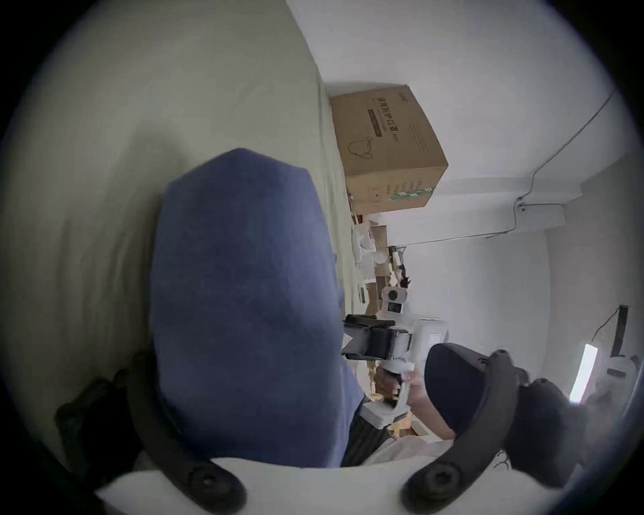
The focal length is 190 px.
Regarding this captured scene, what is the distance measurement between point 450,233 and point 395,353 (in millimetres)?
3340

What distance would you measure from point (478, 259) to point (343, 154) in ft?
10.977

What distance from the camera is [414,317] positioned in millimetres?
237

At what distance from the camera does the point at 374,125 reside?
77.7 centimetres

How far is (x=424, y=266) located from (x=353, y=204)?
8.150 feet

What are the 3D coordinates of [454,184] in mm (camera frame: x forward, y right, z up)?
(1956, 1698, 957)

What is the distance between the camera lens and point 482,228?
8.478 feet

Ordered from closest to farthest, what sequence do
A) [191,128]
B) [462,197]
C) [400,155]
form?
[191,128] < [400,155] < [462,197]

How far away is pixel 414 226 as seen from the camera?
291.3 cm

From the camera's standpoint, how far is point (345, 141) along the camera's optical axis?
0.804m

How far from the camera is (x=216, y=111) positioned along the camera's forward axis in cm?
7.7

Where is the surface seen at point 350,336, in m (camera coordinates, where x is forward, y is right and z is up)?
(0.197, 0.030, -0.085)

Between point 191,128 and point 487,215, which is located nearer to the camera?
point 191,128

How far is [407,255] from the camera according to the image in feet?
10.050

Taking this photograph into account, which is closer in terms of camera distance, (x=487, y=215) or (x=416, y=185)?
(x=416, y=185)

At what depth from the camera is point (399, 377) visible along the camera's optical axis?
0.778ft

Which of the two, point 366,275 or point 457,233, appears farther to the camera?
point 457,233

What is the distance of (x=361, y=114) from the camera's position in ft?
2.629

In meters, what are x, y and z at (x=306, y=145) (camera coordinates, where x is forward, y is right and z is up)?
(0.247, -0.023, 0.166)

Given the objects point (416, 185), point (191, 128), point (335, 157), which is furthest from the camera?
point (416, 185)

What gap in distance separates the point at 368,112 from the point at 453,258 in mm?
2996

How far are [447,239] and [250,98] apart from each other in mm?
3512

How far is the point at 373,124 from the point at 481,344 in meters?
3.870
